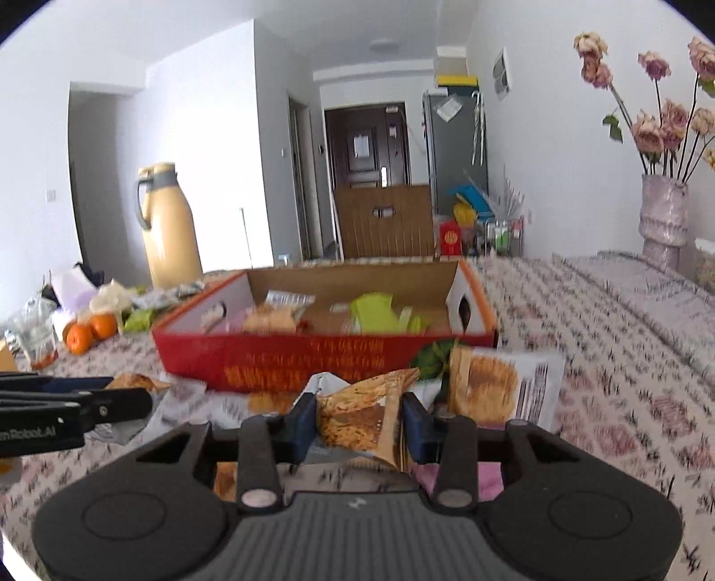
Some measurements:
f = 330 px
(1) Is the spot at pixel (377,103) in front of the crumpled orange-brown cracker packet at (362,415), as seen from the camera?
Solution: Nope
(2) Camera-to-spot at pixel (570,387) range?
Solution: About 0.27 m
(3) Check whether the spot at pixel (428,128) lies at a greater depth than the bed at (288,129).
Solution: Bed not found
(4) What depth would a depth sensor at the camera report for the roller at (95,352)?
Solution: Not in this picture
